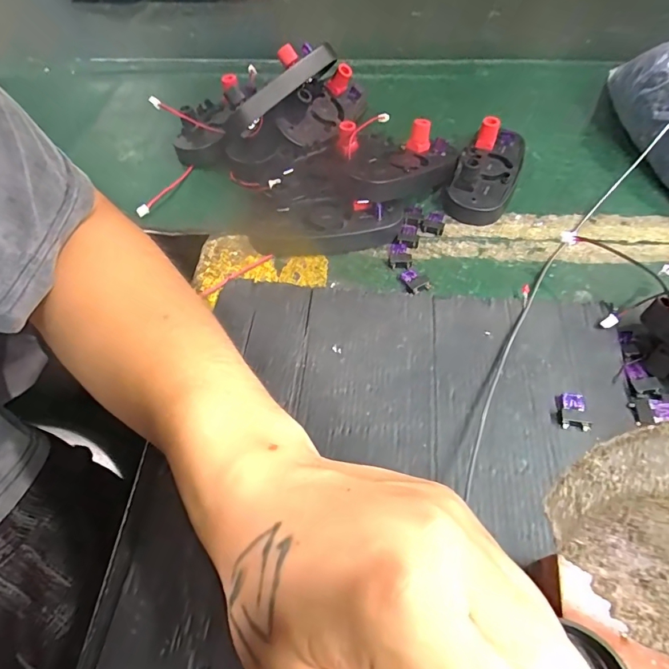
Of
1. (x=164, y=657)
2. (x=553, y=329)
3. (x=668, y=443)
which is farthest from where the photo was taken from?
(x=553, y=329)

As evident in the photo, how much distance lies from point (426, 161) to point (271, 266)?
153mm

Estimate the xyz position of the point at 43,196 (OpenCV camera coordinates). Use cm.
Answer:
(-15.3, -7.2, 23.4)

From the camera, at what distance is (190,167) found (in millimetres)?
393

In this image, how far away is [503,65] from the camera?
49.8 cm

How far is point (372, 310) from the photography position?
302 mm

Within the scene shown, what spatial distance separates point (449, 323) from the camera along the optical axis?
0.294 meters

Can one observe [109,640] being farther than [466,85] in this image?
No

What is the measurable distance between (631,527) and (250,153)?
36.5cm

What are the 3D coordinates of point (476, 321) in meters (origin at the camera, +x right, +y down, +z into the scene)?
(0.093, -0.008, 0.292)

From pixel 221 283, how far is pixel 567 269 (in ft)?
0.813

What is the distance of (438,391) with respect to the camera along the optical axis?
265 millimetres

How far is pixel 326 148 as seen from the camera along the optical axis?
15.03 inches

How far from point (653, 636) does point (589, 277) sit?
0.224 m

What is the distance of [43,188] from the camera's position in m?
0.234

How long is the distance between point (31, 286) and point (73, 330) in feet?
0.100

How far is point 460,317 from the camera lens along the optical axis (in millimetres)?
296

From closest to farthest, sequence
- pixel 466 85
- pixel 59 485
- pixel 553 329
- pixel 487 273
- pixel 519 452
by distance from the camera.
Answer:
pixel 519 452
pixel 553 329
pixel 487 273
pixel 59 485
pixel 466 85

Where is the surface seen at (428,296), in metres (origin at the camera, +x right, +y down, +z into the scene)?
(0.065, -0.026, 0.307)

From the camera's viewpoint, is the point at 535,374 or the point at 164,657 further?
the point at 535,374

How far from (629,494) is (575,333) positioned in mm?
166

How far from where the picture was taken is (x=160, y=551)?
0.220m
